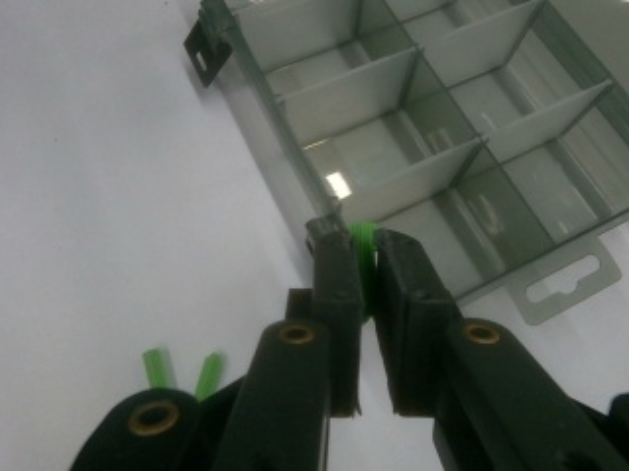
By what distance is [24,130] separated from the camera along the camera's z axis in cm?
20.7

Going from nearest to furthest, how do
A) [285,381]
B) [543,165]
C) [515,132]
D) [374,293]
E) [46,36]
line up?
[285,381]
[374,293]
[515,132]
[543,165]
[46,36]

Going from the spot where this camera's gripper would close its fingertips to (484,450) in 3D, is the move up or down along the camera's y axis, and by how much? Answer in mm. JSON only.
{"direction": "down", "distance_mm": 22}

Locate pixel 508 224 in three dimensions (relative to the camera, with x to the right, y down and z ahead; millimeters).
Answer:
(77, -4, 167)

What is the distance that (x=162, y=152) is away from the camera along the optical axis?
20.3 centimetres

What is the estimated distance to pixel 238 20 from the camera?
179 mm

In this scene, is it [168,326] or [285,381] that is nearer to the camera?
[285,381]

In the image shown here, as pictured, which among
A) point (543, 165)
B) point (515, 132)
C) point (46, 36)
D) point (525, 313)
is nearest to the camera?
point (525, 313)

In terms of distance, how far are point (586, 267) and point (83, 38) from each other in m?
0.259

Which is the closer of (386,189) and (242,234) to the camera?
(386,189)

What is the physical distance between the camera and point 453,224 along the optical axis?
0.625ft

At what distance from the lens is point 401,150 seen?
0.203 meters

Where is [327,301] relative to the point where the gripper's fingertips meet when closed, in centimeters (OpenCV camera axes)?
(-0.9, 0.5, -4.0)

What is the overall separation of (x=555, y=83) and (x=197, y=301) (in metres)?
0.206

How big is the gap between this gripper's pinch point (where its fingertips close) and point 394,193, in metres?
0.062

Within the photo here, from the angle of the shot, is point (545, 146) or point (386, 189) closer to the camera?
point (386, 189)

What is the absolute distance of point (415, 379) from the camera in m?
0.074

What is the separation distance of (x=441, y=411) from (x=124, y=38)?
237 millimetres

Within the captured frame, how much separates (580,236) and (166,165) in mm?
174

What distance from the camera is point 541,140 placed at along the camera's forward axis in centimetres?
19.7

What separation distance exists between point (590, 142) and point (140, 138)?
0.218 m

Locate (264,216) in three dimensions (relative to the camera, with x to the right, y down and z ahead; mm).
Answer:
(-22, -8, 192)

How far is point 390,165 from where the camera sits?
0.658ft

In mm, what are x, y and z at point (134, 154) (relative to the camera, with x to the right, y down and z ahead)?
(-85, -38, 203)

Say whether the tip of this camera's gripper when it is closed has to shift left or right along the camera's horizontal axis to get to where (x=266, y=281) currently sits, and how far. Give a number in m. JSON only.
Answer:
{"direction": "left", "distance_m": 0.032}

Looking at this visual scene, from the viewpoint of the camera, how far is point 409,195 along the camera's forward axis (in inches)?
7.03

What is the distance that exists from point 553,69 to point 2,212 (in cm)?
27.6
